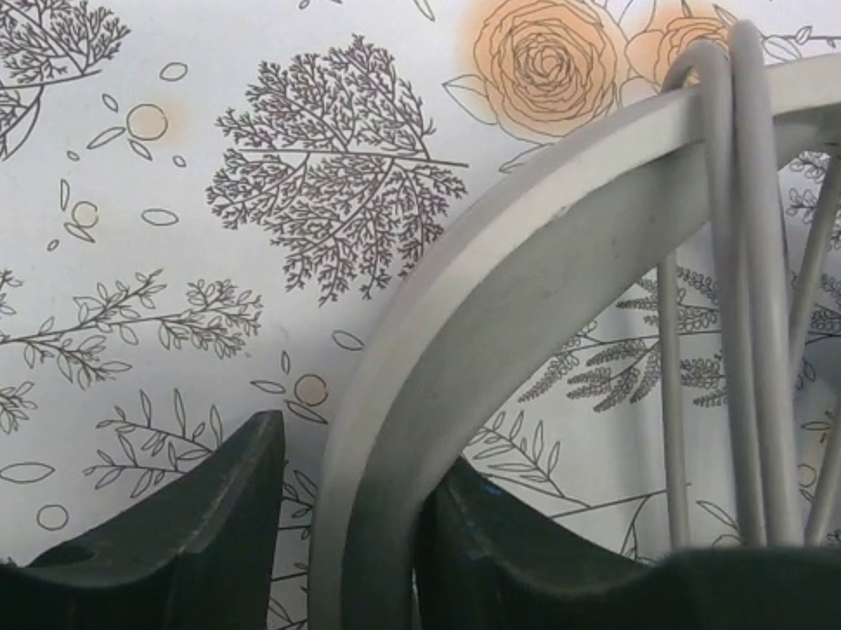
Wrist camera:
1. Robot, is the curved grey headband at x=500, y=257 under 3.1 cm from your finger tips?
no
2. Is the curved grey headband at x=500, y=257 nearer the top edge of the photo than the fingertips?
yes
